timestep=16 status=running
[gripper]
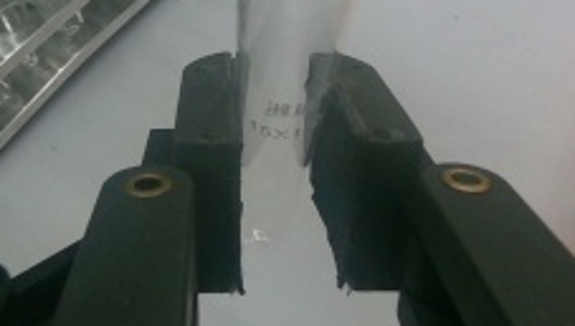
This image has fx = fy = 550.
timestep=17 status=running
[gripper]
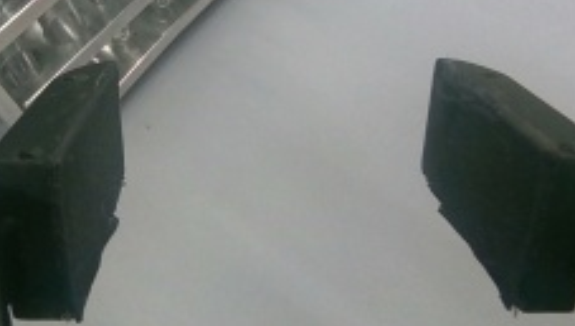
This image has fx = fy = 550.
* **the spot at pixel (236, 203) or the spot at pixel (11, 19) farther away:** The spot at pixel (236, 203).
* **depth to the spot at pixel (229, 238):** 19.7 cm.
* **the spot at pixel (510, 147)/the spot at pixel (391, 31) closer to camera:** The spot at pixel (510, 147).
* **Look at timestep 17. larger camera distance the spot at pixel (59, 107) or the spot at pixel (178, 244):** The spot at pixel (178, 244).
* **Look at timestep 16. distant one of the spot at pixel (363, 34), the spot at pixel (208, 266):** The spot at pixel (363, 34).
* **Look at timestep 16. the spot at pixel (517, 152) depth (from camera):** 23.1 cm.
